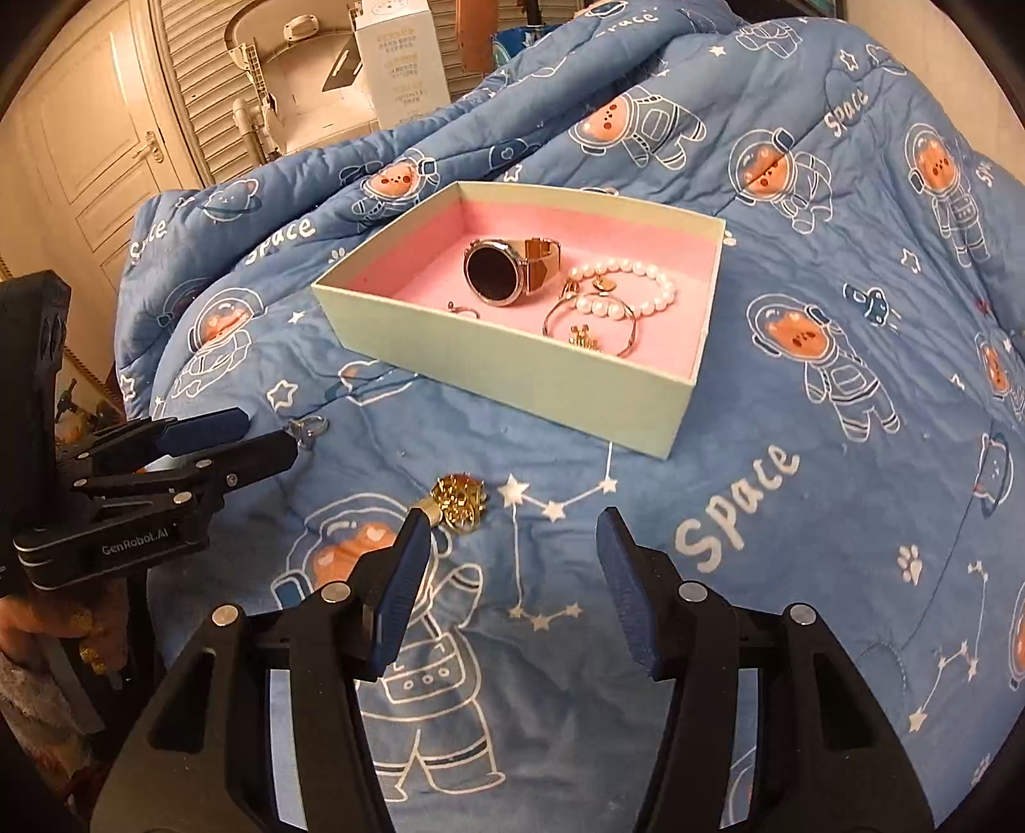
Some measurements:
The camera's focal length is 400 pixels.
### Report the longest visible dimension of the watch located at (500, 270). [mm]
~58 millimetres

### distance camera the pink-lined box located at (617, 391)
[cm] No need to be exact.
~14 centimetres

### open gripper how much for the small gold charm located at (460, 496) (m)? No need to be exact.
~0.02 metres

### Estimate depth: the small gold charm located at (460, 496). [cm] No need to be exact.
~15 centimetres

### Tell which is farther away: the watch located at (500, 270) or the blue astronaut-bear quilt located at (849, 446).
the watch

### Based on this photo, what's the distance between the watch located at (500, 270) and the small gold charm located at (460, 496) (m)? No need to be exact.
~0.13 metres

